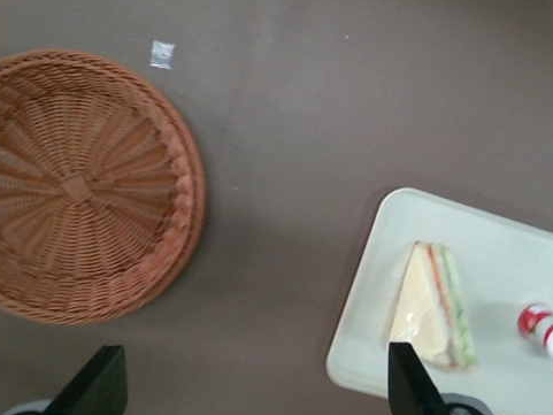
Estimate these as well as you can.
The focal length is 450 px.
Guess how far point 199,253 is from the lens. Use mm. Digits only. 550
Looking at this photo, what's the depth of point 223,286, in mm? Digits only. 558
Point 46,55 or the tray at pixel 502,250: which one is farther away from the camera? tray at pixel 502,250
Estimate how far from the lens point 377,371 is. Use mm. Digits only. 583
camera to point 22,253 distance pls
Use mm. Digits only. 525
What distance separates point 168,373 from the tray at pixel 502,250, in mm? Digits only. 453
Measure the straight-line distance from point 22,253 to point 199,253. Use mm. Digits only. 203
